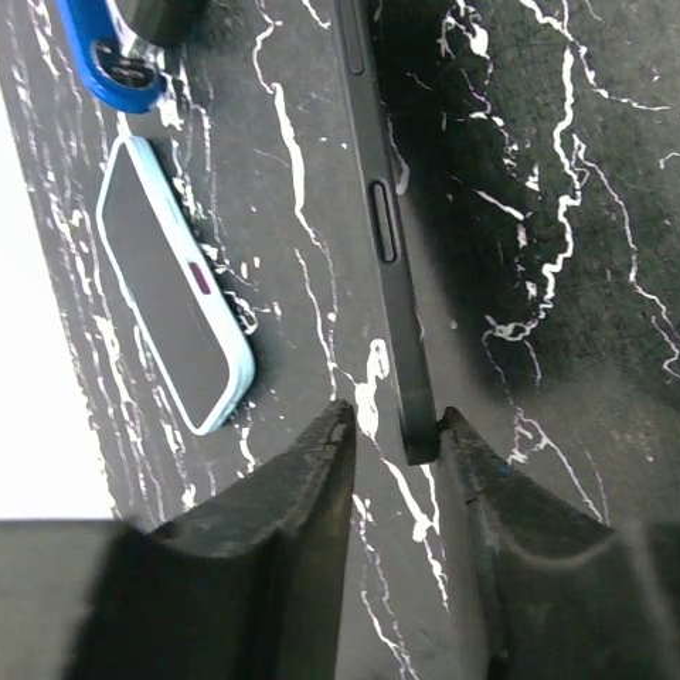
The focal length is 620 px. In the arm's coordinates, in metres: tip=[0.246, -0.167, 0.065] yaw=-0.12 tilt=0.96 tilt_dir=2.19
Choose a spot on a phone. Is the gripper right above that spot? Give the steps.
Phone: pixel (193, 333)
Going straight down, the gripper lands at: (506, 378)
Error right in the picture ≈ -0.172 m
Error up in the picture ≈ -0.010 m, ignoring height (the point only appears above the landing spot because of the viewpoint)
Picture right, in the arm's axes = (cos(yaw), sin(yaw)) = (cos(-0.12), sin(-0.12)) = (0.993, -0.120)
Picture up, in the arm's axes = (-sin(yaw), cos(yaw)) = (0.120, 0.993)
Move = error right × picture right + error up × picture up = -0.172 × (0.993, -0.120) + (-0.010) × (0.120, 0.993) = (-0.172, 0.011) m
Goal = tip + move = (0.246, -0.167) + (-0.172, 0.011) = (0.074, -0.156) m
Distance to move = √((-0.172)² + 0.011²) = 0.172 m
Lined up (within 0.02 m)? 0.172 ≥ 0.02, so no
